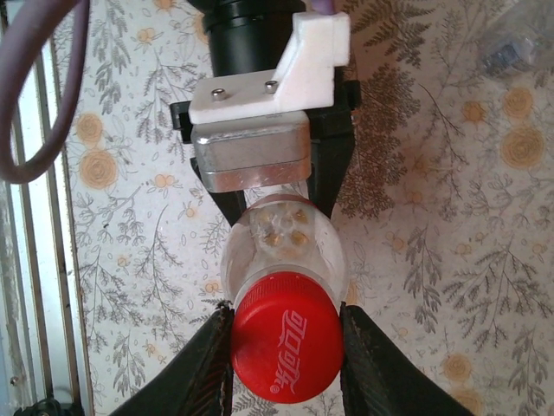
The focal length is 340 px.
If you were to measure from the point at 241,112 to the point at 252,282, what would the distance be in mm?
59

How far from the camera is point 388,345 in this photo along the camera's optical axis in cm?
6.8

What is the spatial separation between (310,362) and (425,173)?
273mm

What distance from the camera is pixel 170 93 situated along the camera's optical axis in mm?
323

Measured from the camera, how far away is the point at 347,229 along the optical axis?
325 millimetres

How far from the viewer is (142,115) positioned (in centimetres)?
32.7

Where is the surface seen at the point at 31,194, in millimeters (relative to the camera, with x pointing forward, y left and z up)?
(340, 251, 17)

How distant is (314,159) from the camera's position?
0.603ft

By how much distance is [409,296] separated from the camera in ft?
1.076

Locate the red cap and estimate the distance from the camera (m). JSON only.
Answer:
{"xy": [286, 351], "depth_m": 0.087}

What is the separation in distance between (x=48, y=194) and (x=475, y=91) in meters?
0.426

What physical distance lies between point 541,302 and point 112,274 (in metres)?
0.425

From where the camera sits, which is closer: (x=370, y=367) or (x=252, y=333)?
(x=370, y=367)

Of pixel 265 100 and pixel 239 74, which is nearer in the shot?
pixel 265 100

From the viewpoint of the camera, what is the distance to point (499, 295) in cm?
32.2

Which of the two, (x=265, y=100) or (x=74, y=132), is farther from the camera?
(x=74, y=132)

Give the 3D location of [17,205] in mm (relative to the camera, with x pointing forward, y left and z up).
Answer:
(341, 266, 6)

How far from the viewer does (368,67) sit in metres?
0.309
